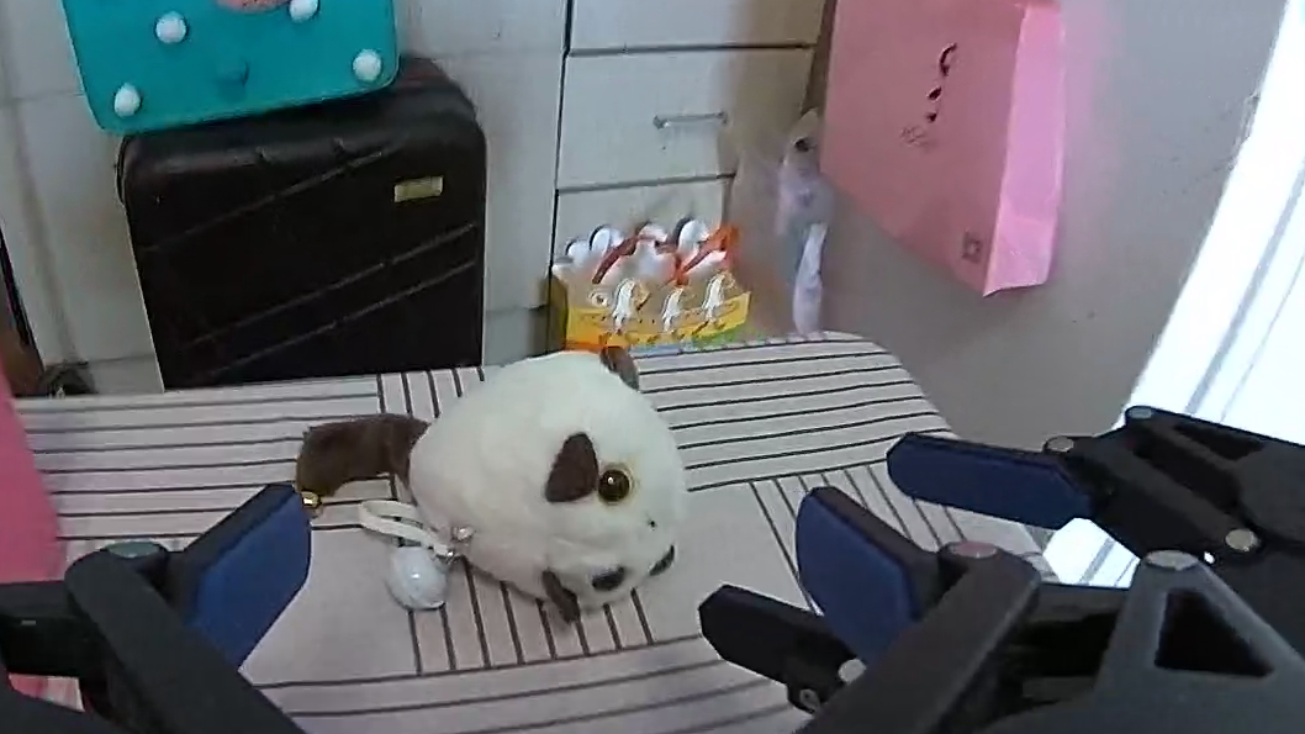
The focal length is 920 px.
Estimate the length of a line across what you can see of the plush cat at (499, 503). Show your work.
Physical size ≈ 6.2 cm
Opposite edges: (464, 395), (530, 597)
Size in pixels = √((530 - 464)² + (597 - 395)²) = 213 px
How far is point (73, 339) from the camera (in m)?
1.096
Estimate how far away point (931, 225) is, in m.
0.825
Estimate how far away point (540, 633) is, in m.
0.269
